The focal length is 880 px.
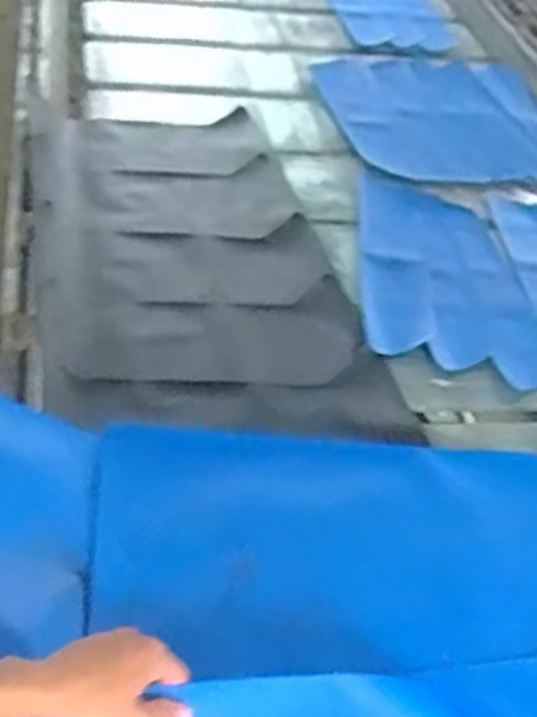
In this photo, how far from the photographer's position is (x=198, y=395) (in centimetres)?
111.6

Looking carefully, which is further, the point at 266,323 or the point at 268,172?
the point at 268,172

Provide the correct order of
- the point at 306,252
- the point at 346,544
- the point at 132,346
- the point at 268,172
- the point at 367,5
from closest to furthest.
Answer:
the point at 346,544, the point at 132,346, the point at 306,252, the point at 268,172, the point at 367,5

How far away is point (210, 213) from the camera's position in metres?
1.481

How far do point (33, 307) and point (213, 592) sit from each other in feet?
1.587

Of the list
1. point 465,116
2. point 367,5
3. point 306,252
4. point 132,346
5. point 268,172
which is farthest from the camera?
point 367,5

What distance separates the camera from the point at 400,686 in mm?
723

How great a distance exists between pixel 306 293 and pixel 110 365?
1.173 feet

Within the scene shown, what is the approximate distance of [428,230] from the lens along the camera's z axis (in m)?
1.527

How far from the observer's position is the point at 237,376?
114.6cm

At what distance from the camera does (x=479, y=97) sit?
6.475ft

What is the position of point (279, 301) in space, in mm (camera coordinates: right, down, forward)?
(15, -82, 1304)

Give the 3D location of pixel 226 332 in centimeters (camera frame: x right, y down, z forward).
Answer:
(-5.9, -3.5, 121.9)

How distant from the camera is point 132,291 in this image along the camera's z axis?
1274 mm

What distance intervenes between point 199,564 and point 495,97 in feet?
4.661

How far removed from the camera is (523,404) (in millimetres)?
1197

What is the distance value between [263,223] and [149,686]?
0.981m

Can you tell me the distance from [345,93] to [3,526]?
1386mm

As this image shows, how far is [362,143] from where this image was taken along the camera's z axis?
1768 mm

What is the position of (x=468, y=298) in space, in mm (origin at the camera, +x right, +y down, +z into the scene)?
(298, -87, 1362)

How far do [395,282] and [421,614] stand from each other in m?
0.604
